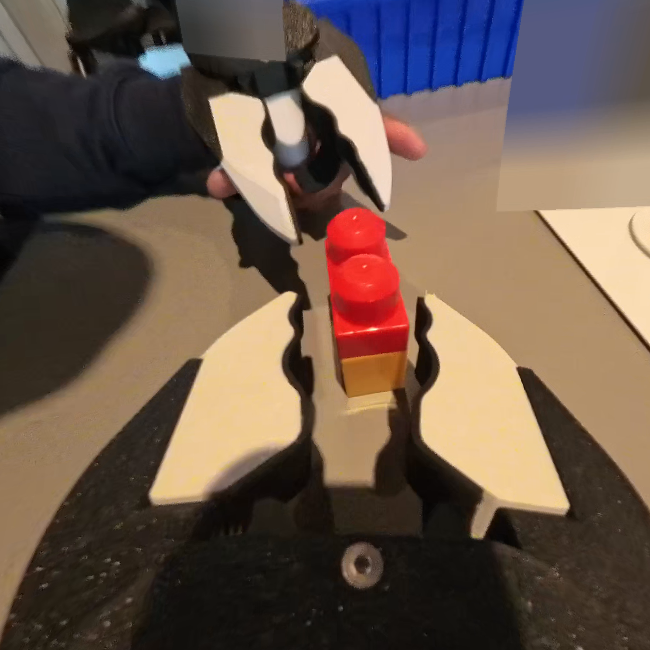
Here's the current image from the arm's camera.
Question: Tell which is farther away: the spot at column 135, row 25 or the spot at column 482, row 636.
Answer: the spot at column 135, row 25

Question: Tell which is farther away: the spot at column 620, row 642 or the spot at column 295, row 100.
Answer: the spot at column 295, row 100

Question: Tell which is farther away: the spot at column 49, row 84 or the spot at column 331, row 328.
Answer: the spot at column 49, row 84

Question: Give the depth of the spot at column 123, row 73 relative to the camera. Answer in centimetres.
Answer: about 29.1 cm

Question: What's the straight distance from the spot at column 135, row 25 over to the spot at column 482, row 636 in centimetres?
Answer: about 57.8 cm

Question: Please estimate how far the spot at column 49, row 84 lies from the spot at column 620, row 642. Answer in centimetres.
Answer: about 42.5 cm

Question: Say how far the spot at column 123, row 73 is from the spot at column 295, row 100. Answer in centimetres.
Answer: about 17.5 cm

